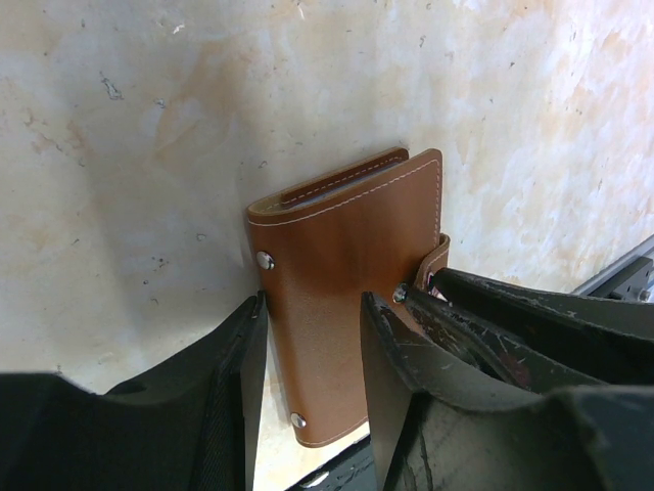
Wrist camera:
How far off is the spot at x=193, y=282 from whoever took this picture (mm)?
134 mm
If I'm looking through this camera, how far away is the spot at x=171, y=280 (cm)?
12.9 cm
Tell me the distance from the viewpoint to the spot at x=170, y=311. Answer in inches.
5.2 in
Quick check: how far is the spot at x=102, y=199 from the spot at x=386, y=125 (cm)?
10.0 cm
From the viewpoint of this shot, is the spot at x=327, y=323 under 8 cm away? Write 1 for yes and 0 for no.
0
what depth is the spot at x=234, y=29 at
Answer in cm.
11.6 cm
